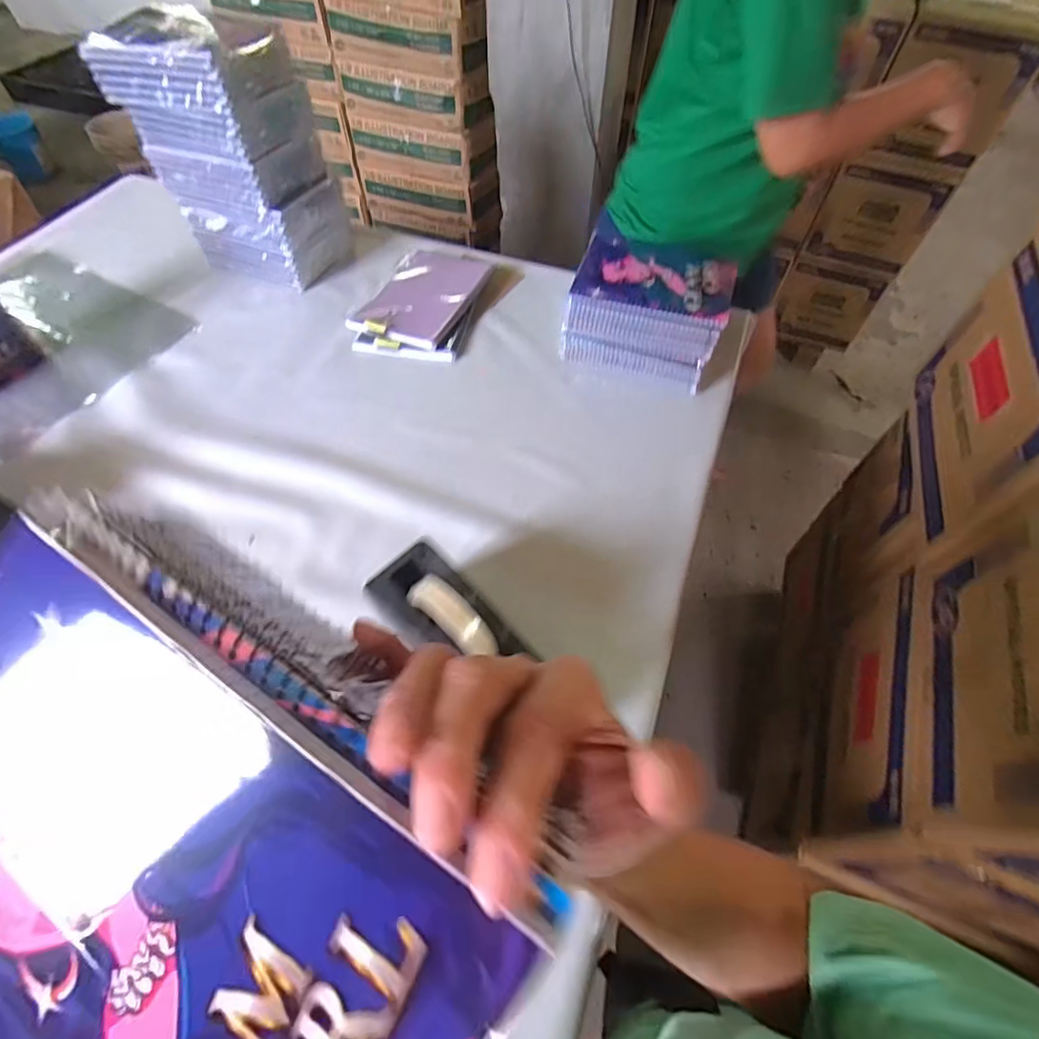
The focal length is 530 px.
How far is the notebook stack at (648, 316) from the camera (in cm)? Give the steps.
Endpoints: (571, 285), (729, 327)
Physical span: about 22.2 cm
Apparent span = sqrt((729 - 571)^2 + (327 - 285)^2) = 163 px
Distance = focal length * physical span / apparent span = 530 * 22.2 / 163 = 72.2 cm
